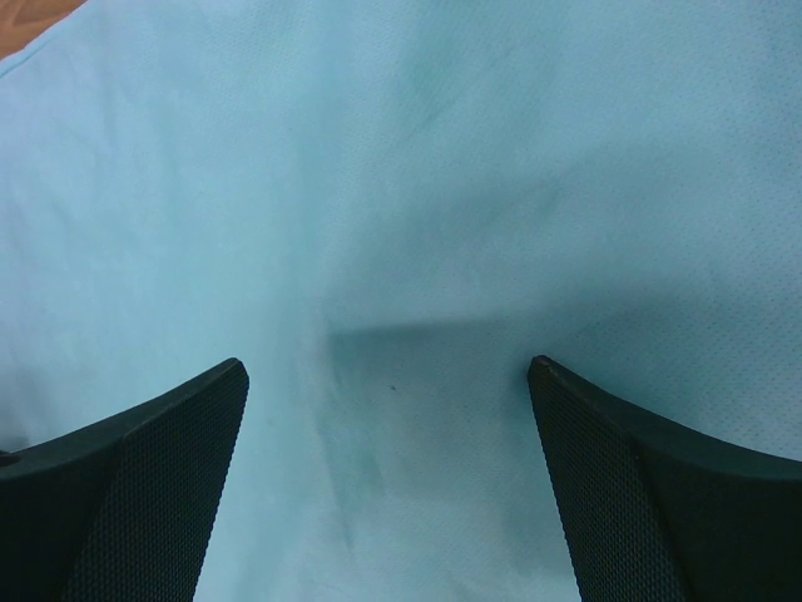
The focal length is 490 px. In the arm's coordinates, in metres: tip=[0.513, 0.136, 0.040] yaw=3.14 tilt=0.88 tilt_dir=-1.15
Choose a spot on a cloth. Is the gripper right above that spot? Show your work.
Cloth: at (385, 201)
Going straight down, the gripper lands at: (416, 355)
Error right in the picture ~ -0.010 m
Error up in the picture ~ 0.053 m
Picture right, in the arm's axes = (cos(yaw), sin(yaw)) = (cos(3.14), sin(3.14)) = (-1.000, 0.002)
Picture up, in the arm's axes = (-sin(yaw), cos(yaw)) = (-0.002, -1.000)
Move = error right * picture right + error up * picture up = -0.010 * (-1.000, 0.002) + 0.053 * (-0.002, -1.000) = (0.010, -0.053) m
New position = tip + move = (0.513, 0.136) + (0.010, -0.053) = (0.523, 0.083) m
Length of the move = sqrt(0.010**2 + (-0.053)**2) = 0.054 m
Lined up (within 0.02 m)? 0.054 >= 0.02, so no
